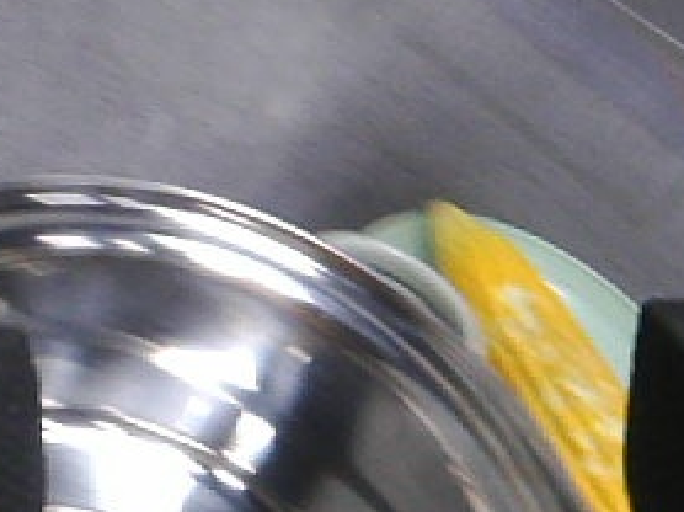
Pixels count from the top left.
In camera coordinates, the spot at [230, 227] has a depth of 0.370m.
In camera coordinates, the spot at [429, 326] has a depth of 0.377m.
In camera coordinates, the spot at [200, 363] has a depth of 0.382m.
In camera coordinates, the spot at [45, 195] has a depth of 0.348m.
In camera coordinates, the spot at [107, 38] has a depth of 0.663m.
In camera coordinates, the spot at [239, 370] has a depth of 0.383m.
